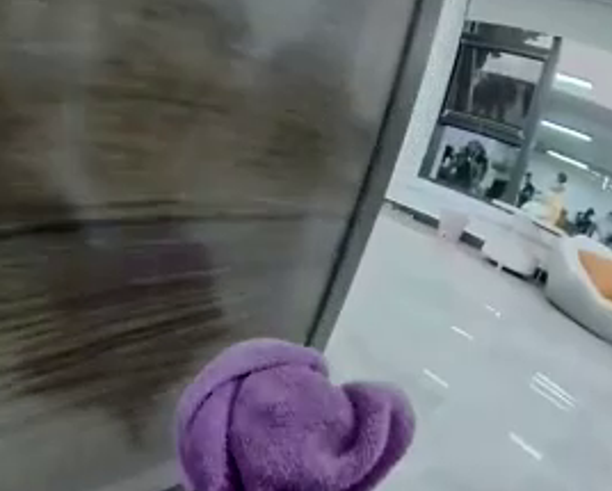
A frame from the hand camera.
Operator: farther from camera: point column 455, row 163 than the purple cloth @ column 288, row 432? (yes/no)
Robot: yes
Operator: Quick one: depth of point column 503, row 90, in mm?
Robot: approx. 3215 mm
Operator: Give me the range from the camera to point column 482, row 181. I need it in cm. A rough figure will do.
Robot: approx. 342 cm
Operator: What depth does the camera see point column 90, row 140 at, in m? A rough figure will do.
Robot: approx. 0.07 m
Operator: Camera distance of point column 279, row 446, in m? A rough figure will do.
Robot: approx. 0.08 m
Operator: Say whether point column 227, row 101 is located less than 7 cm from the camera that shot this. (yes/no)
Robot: no
